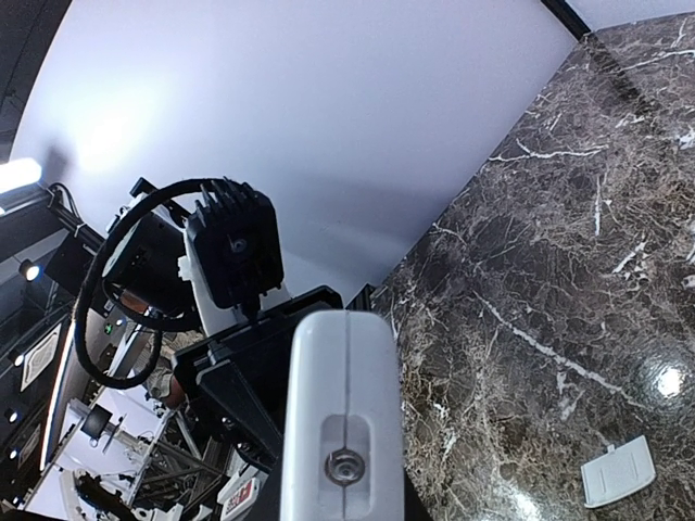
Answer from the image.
(1) Between the spot at (554, 493) and the spot at (586, 328), how much farther out is the latter (m)?
Solution: I'd say 0.065 m.
(2) For the spot at (627, 471) and the spot at (577, 115), which is farther from the camera?
Solution: The spot at (577, 115) is further.
(3) Is the spot at (405, 112) less than 0.3 m away from where the picture was taken?
Solution: no
(4) Estimate depth: the spot at (99, 472). Answer in m.
Solution: Depth: 2.493 m.
